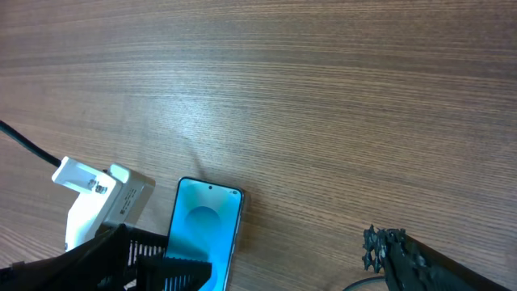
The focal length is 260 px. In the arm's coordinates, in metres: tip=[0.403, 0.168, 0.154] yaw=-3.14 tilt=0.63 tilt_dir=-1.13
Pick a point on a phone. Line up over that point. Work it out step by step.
Phone: at (205, 221)
Spot straight below the gripper: (307, 203)
Gap right in the picture ≈ -0.099 m
Gap up in the picture ≈ -0.020 m
Picture right, in the arm's axes = (cos(yaw), sin(yaw)) = (cos(-3.14), sin(-3.14)) = (-1.000, -0.002)
Picture up, in the arm's axes = (-sin(yaw), cos(yaw)) = (0.002, -1.000)
Move = gap right × picture right + gap up × picture up = -0.099 × (-1.000, -0.002) + (-0.020) × (0.002, -1.000) = (0.099, 0.020) m
Goal = tip + move = (0.403, 0.168) + (0.099, 0.020) = (0.502, 0.188) m
Length of the move = √(0.099² + 0.020²) = 0.101 m
Lined up before moving (within 0.02 m)? 0.101 ≥ 0.02, so no
